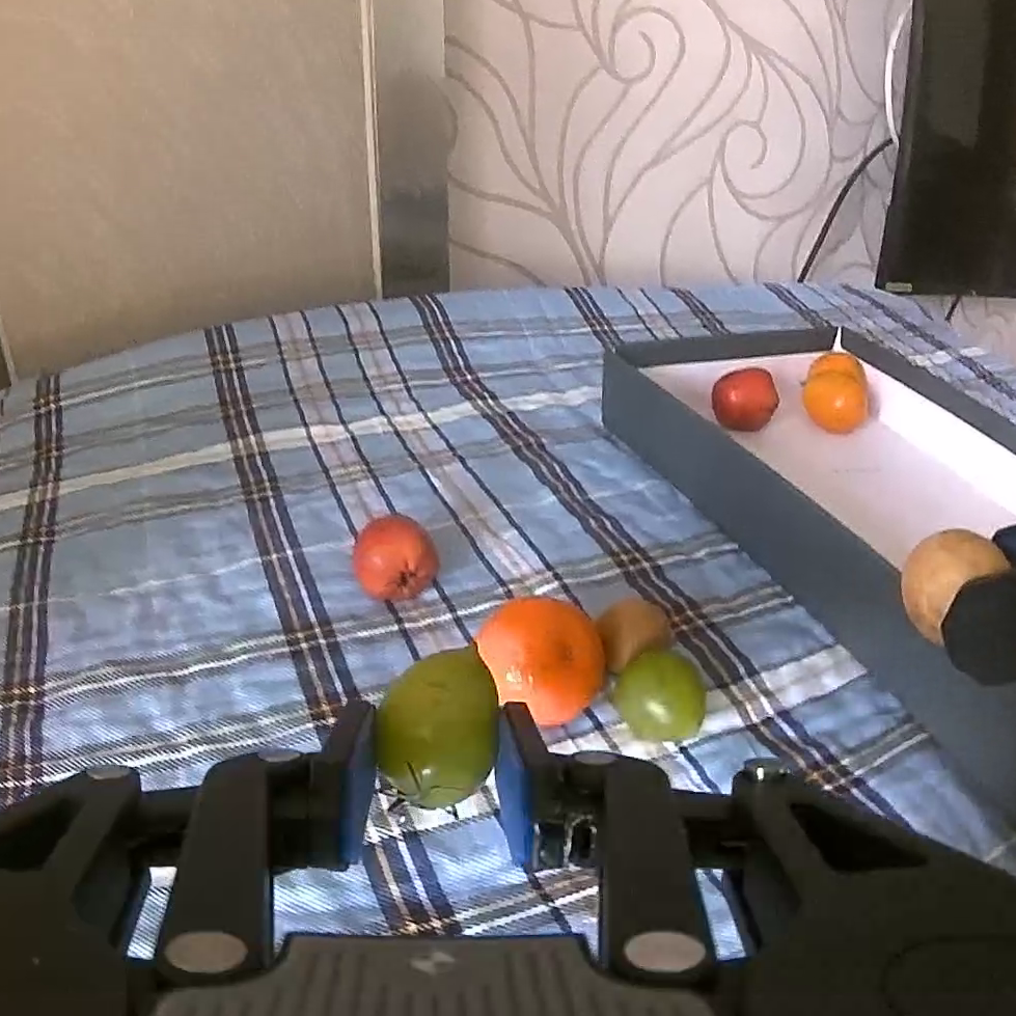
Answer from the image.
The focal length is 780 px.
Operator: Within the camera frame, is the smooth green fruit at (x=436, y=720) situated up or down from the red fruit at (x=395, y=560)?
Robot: Down.
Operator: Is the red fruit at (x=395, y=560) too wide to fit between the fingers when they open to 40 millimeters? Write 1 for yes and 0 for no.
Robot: 0
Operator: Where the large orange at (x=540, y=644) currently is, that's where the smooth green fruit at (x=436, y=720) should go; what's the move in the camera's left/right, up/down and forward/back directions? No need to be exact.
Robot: Right: 30 millimeters, up: 5 millimeters, forward: 72 millimeters.
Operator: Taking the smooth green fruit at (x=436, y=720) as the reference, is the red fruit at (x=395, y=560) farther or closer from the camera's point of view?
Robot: Farther.
